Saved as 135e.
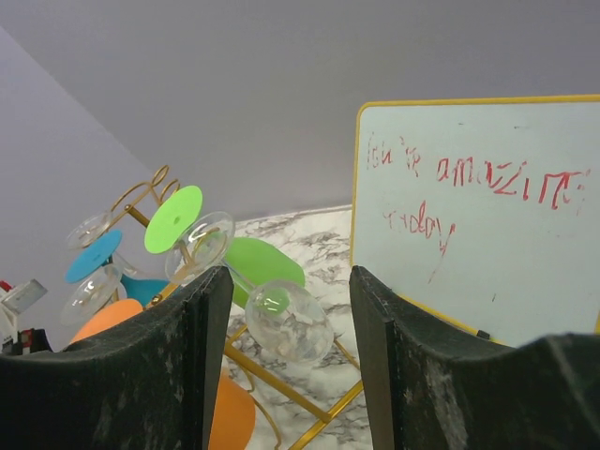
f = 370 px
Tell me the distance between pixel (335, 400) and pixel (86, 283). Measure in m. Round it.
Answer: 0.36 m
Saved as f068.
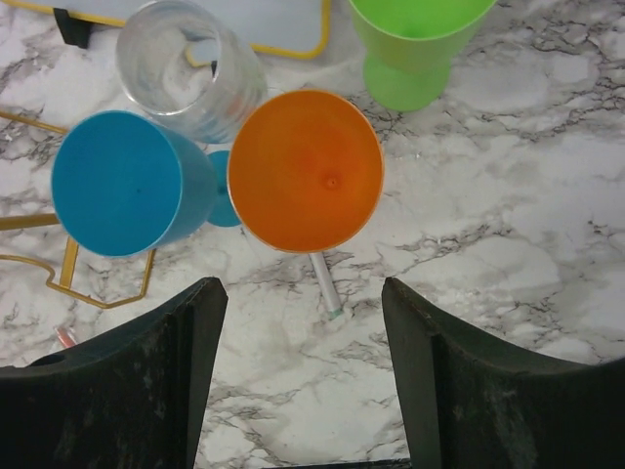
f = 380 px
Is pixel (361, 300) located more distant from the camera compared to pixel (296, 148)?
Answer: Yes
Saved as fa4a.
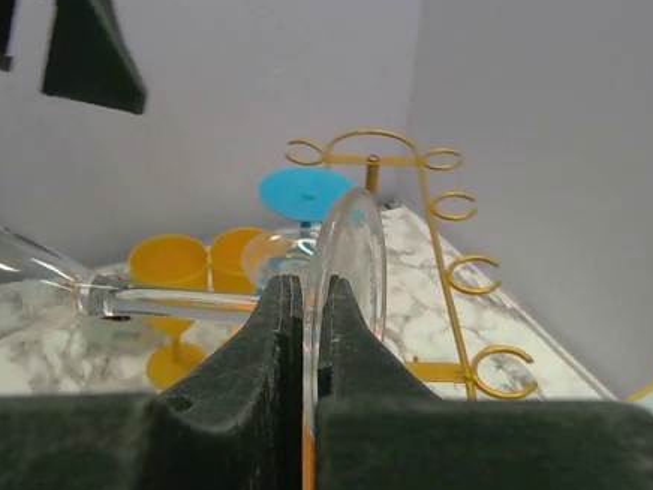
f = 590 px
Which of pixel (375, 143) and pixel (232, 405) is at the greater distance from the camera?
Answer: Pixel (375, 143)
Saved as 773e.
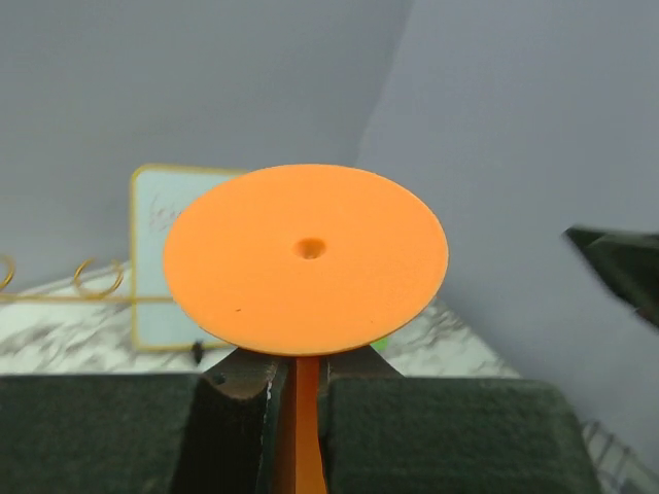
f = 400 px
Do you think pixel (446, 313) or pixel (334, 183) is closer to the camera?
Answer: Pixel (334, 183)
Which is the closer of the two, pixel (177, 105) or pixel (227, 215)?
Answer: Pixel (227, 215)
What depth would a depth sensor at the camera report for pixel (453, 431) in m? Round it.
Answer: 0.03 m
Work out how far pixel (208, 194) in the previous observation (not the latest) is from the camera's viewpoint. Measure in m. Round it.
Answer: 0.93 m
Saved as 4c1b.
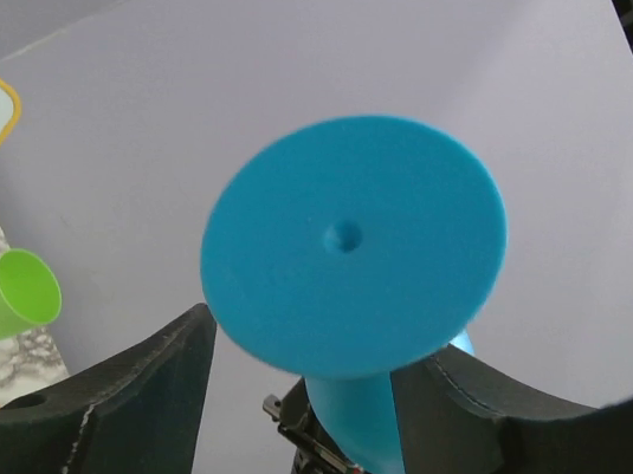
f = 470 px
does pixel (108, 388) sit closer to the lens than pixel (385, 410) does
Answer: Yes
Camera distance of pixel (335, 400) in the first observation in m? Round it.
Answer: 0.51 m
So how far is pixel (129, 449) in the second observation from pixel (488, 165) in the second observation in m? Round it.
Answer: 0.34 m
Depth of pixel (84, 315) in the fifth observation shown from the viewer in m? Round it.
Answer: 0.74 m
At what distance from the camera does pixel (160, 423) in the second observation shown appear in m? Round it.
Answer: 0.09 m
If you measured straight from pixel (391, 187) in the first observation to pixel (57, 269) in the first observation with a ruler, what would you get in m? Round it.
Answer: 0.70 m
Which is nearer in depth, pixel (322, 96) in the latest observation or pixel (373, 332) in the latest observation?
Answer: Pixel (373, 332) in the latest observation
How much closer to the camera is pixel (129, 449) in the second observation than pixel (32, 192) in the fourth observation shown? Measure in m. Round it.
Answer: 0.48 m
